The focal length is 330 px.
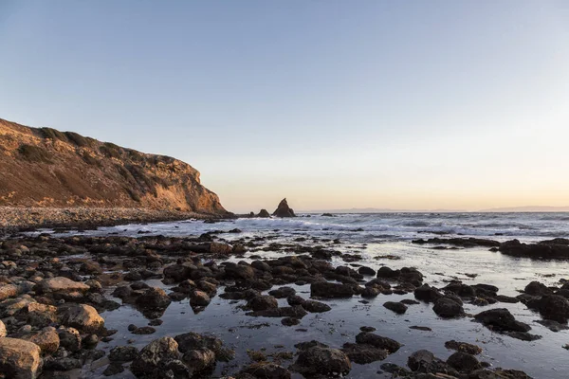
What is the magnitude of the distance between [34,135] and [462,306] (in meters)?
82.6

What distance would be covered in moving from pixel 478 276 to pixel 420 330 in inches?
339

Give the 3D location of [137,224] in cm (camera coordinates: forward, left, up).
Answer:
(4559, 2022, -475)

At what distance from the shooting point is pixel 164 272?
1336 cm

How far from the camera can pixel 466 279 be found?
13758 millimetres

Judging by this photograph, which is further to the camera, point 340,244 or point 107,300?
point 340,244

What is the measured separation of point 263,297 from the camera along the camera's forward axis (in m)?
9.14

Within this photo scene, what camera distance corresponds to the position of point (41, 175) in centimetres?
5662

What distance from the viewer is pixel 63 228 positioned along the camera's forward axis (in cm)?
3238

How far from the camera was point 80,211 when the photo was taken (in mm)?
45594

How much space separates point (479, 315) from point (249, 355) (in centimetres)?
609

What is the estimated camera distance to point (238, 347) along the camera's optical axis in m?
6.49

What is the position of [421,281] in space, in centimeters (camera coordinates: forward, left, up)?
(1291, -532, -359)

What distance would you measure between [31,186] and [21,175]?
2.48 metres

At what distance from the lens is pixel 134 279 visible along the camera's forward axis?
12664mm

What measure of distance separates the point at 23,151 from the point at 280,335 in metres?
69.6

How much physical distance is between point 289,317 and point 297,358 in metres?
2.17

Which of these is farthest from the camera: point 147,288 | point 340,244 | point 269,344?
point 340,244

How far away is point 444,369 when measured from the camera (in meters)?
5.56

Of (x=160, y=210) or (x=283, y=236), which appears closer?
(x=283, y=236)

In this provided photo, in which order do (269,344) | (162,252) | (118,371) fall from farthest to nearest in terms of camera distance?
(162,252)
(269,344)
(118,371)

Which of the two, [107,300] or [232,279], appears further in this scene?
[232,279]

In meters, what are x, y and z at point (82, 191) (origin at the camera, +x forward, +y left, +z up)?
(62.06, 37.79, -0.44)
